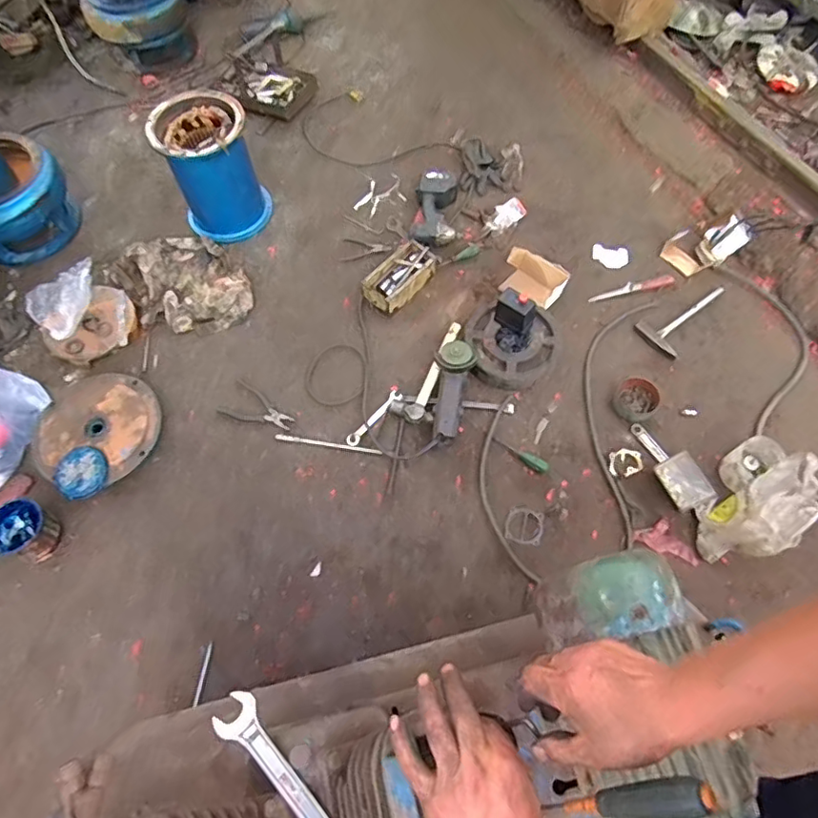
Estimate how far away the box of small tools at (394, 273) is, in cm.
160.3
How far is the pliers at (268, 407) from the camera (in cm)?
143.4
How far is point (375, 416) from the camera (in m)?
1.409
